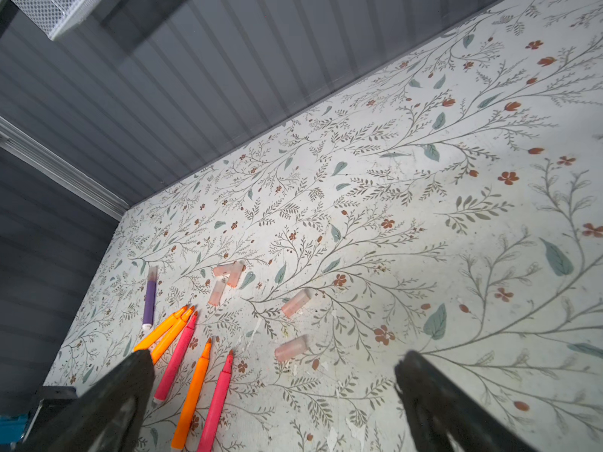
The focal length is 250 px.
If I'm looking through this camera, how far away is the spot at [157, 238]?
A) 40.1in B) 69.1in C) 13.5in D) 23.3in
D
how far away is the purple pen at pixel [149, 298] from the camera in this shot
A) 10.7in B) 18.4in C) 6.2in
B
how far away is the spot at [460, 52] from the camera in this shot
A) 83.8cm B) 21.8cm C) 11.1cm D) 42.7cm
D
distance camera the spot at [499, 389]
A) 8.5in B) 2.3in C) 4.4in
A
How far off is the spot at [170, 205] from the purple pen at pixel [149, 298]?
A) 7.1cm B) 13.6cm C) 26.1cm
C
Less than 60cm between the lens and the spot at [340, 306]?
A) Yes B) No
A
